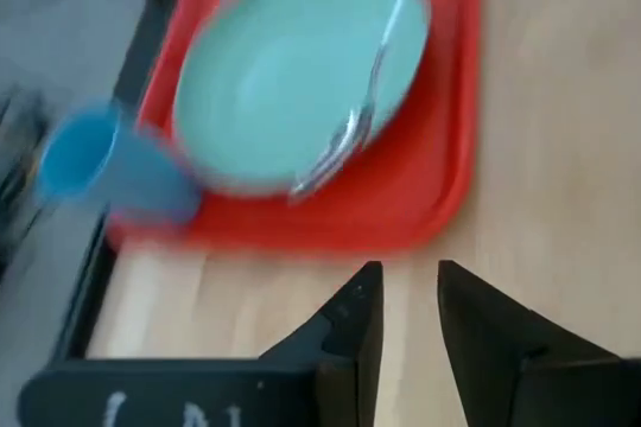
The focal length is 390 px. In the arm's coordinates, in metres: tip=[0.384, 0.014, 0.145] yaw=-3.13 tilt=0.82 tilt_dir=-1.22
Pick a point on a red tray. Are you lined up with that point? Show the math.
Red tray: pixel (388, 202)
Spot straight below the gripper: (471, 338)
Offset right in the picture ≈ -0.050 m
Offset up in the picture ≈ 0.099 m
Picture right, in the arm's axes = (cos(yaw), sin(yaw)) = (cos(-3.13), sin(-3.13)) = (-1.000, -0.012)
Picture up, in the arm's axes = (-sin(yaw), cos(yaw)) = (0.012, -1.000)
Move = offset right × picture right + offset up × picture up = -0.050 × (-1.000, -0.012) + 0.099 × (0.012, -1.000) = (0.051, -0.098) m
Target = tip + move = (0.384, 0.014) + (0.051, -0.098) = (0.435, -0.084) m
Length of the move = √(0.051² + (-0.098)²) = 0.110 m
Lined up (within 0.02 m)? 0.110 ≥ 0.02, so no
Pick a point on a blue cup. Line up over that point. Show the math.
Blue cup: pixel (108, 167)
Spot straight below the gripper: (471, 338)
Offset right in the picture ≈ -0.222 m
Offset up in the picture ≈ 0.110 m
Picture right, in the arm's axes = (cos(yaw), sin(yaw)) = (cos(-3.13), sin(-3.13)) = (-1.000, -0.012)
Picture up, in the arm's axes = (-sin(yaw), cos(yaw)) = (0.012, -1.000)
Move = offset right × picture right + offset up × picture up = -0.222 × (-1.000, -0.012) + 0.110 × (0.012, -1.000) = (0.223, -0.107) m
Target = tip + move = (0.384, 0.014) + (0.223, -0.107) = (0.607, -0.093) m
Length of the move = √(0.223² + (-0.107)²) = 0.247 m
Lined up already (within 0.02 m)? 0.247 ≥ 0.02, so no
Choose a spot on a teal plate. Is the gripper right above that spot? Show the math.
Teal plate: pixel (274, 78)
Spot straight below the gripper: (471, 338)
Offset right in the picture ≈ -0.161 m
Offset up in the picture ≈ 0.246 m
Picture right, in the arm's axes = (cos(yaw), sin(yaw)) = (cos(-3.13), sin(-3.13)) = (-1.000, -0.012)
Picture up, in the arm's axes = (-sin(yaw), cos(yaw)) = (0.012, -1.000)
Move = offset right × picture right + offset up × picture up = -0.161 × (-1.000, -0.012) + 0.246 × (0.012, -1.000) = (0.164, -0.244) m
Target = tip + move = (0.384, 0.014) + (0.164, -0.244) = (0.548, -0.230) m
Length of the move = √(0.164² + (-0.244)²) = 0.294 m
Lined up (within 0.02 m)? 0.294 ≥ 0.02, so no
